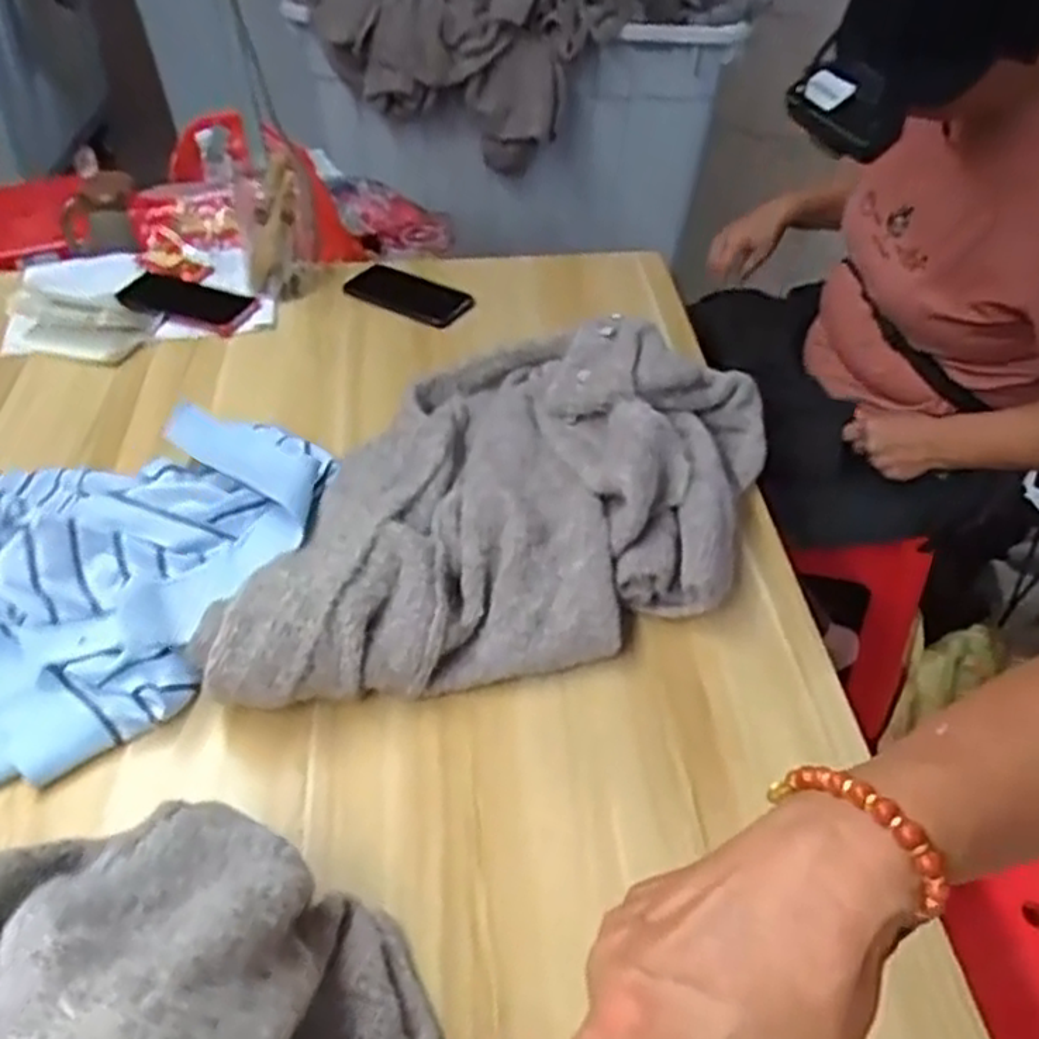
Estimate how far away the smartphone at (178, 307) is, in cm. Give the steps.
Edge pixels: (125, 286), (247, 318)
Physical size across the line of sight ≈ 15.4 cm
Size in the image = √((247 - 125)² + (318 - 286)²) = 126 px
Focal length ≈ 920 px
Depth = focal length · physical size / size in the image = 920 · 15.4 / 126 = 112.4 cm
